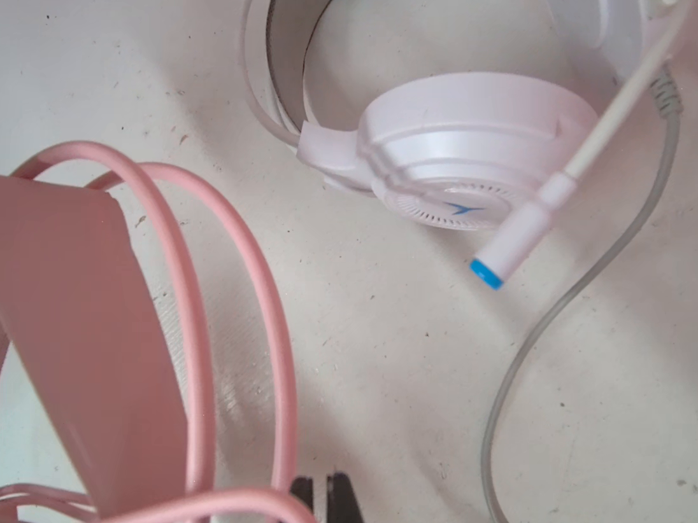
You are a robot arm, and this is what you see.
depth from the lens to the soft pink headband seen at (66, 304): 0.126 m.
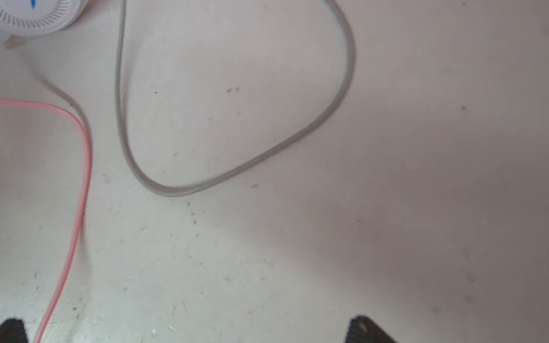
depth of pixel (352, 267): 0.210 m.
